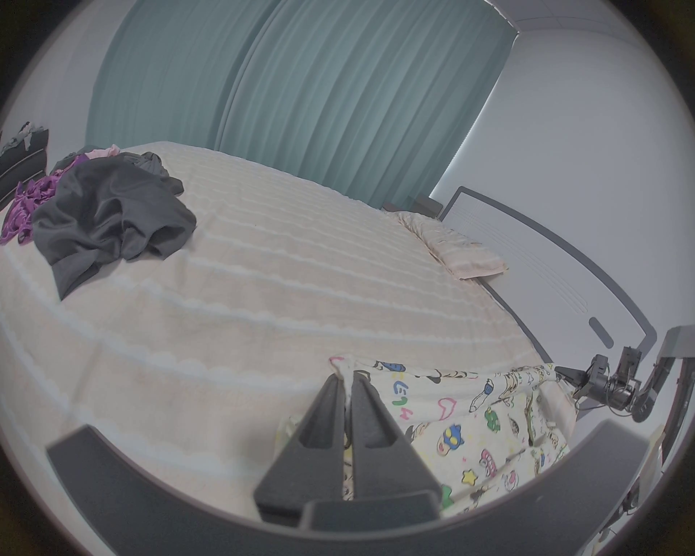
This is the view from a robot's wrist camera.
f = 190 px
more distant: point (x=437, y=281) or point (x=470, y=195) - point (x=470, y=195)
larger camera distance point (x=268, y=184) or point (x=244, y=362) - point (x=268, y=184)
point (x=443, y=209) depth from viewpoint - 132.7 centimetres
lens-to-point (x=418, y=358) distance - 26.6 centimetres
